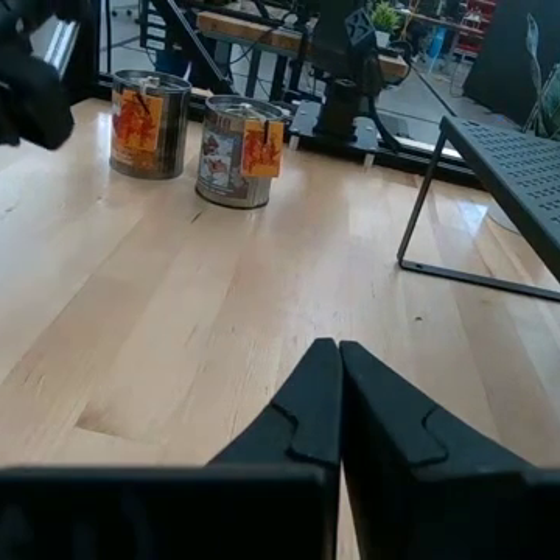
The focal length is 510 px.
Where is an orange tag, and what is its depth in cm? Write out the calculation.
Position in the image: (262, 133)
Edges: (260, 175), (264, 121)
Size in the image = √((264 - 260)² + (175 - 121)²) = 54 px
True size ≈ 4.9 cm
Distance = focal length × true size / size in the image = 510 × 4.9 / 54 = 46.3 cm
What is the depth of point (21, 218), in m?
0.39
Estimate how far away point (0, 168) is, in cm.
44.8
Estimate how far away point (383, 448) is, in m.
0.07
